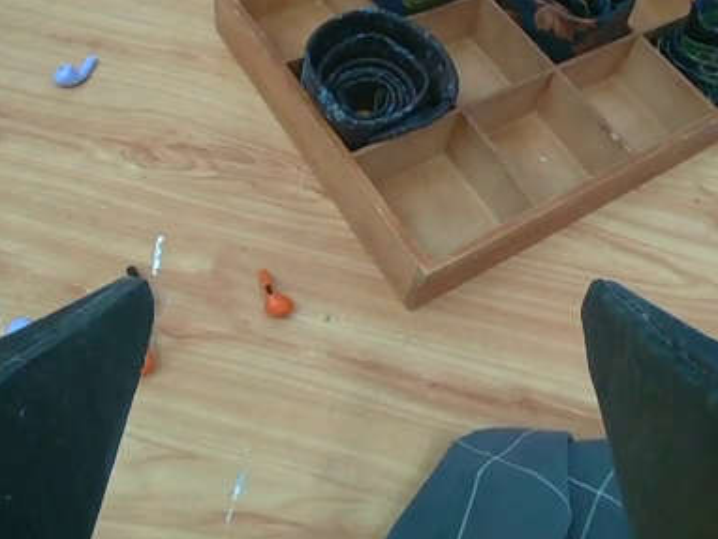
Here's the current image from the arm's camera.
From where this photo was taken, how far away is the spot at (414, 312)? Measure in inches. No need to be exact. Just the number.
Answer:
17
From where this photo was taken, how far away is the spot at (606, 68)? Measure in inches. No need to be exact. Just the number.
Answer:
21
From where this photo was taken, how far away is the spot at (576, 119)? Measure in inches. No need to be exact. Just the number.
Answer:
19
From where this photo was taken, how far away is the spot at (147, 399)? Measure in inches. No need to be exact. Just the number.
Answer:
16
